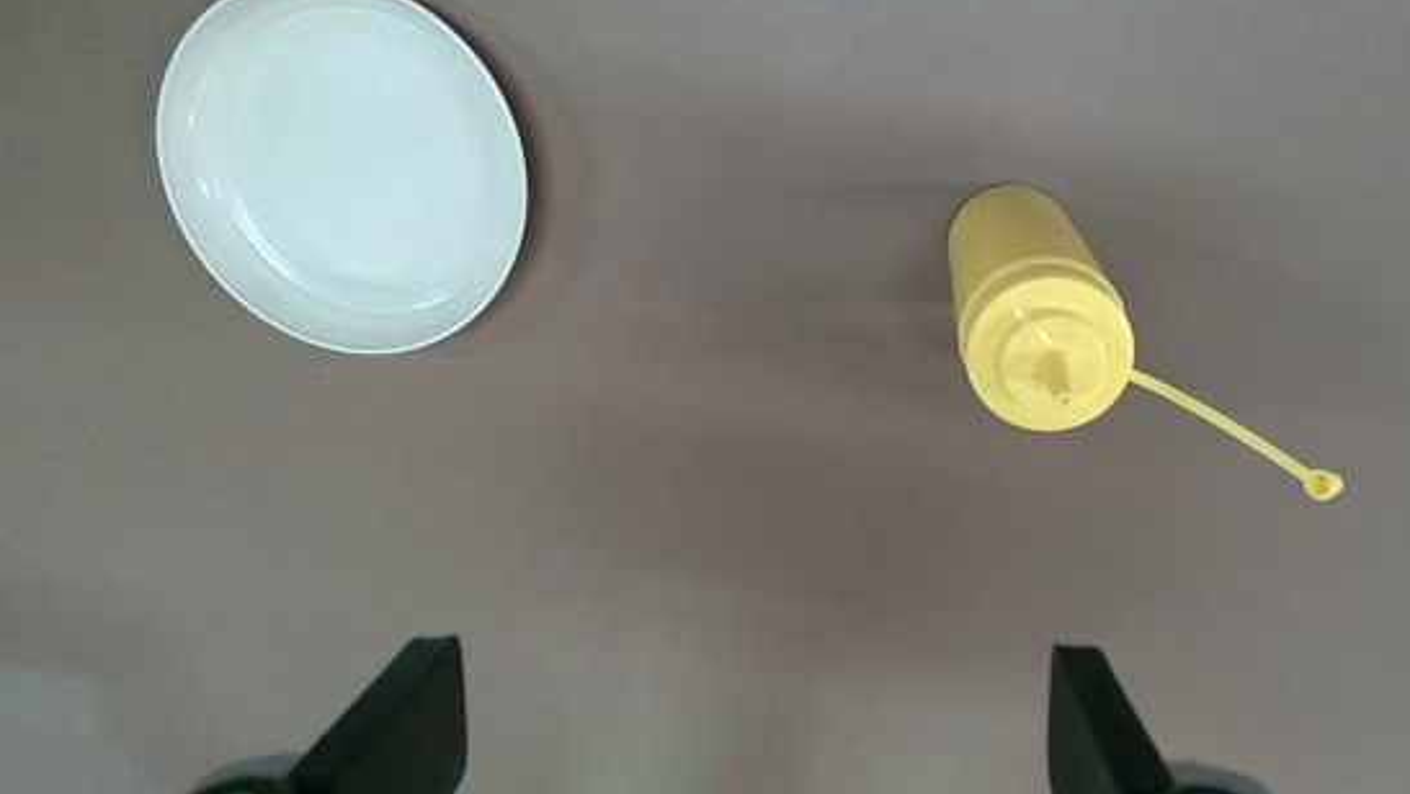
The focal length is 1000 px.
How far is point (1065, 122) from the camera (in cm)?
50.0
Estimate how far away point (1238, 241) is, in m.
0.511
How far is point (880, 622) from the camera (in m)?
0.599
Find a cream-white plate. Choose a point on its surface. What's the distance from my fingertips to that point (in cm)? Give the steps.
Where the fingertips would meet: at (765, 668), depth ~ 16.4 cm
Cream-white plate: at (336, 135), depth ~ 53.0 cm
Forward = object depth - fingertip depth = 53.0 - 16.4 = 36.6 cm
Right of the fingertips ~ -25.4 cm
Down from the fingertips ~ -15.1 cm
Total distance = sqrt(forward**2 + right**2 + down**2) = sqrt(36.6**2 + (-25.4)**2 + (-15.1)**2) = 47.0 cm
